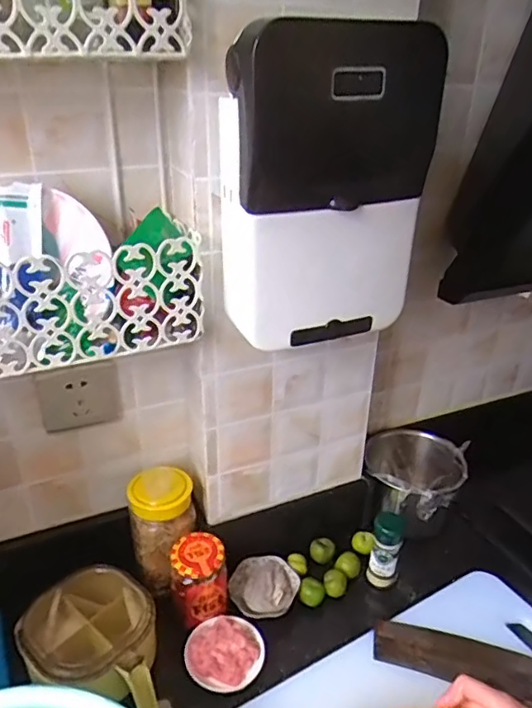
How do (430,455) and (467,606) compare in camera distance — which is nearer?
(467,606)

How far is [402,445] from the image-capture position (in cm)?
96.4

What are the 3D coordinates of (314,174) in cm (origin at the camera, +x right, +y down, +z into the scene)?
(5.2, -19.2, 60.1)

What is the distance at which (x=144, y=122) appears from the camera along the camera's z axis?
57.8 cm

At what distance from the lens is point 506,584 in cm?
80.1

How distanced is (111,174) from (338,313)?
0.279 m

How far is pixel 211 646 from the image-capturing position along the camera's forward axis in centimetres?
67.8

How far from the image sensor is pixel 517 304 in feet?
3.100

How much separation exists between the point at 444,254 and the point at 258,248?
1.233ft

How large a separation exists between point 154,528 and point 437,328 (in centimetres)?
54.2

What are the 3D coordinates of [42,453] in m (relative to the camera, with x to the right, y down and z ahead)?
(-0.276, 0.123, 0.692)

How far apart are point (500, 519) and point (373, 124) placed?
67.7cm

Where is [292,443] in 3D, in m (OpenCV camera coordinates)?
(0.036, 0.122, 0.766)

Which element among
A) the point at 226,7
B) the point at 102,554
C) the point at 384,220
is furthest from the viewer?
the point at 102,554

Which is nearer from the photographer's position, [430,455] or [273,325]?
[273,325]

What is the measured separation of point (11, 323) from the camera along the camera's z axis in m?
0.507

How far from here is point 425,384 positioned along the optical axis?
3.266ft

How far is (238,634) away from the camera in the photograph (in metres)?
0.685

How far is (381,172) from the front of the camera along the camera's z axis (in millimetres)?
565

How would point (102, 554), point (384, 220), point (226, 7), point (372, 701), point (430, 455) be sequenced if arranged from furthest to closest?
point (430, 455) → point (102, 554) → point (372, 701) → point (384, 220) → point (226, 7)

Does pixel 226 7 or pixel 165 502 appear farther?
pixel 165 502

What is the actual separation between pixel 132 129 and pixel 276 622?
0.616m

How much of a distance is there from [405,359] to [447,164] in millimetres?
314
